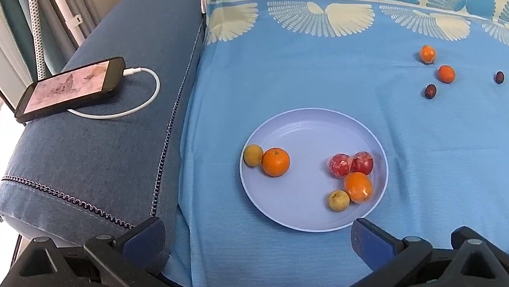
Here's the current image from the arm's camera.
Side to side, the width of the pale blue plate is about 19.9 cm.
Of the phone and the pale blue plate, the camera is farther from the pale blue plate.
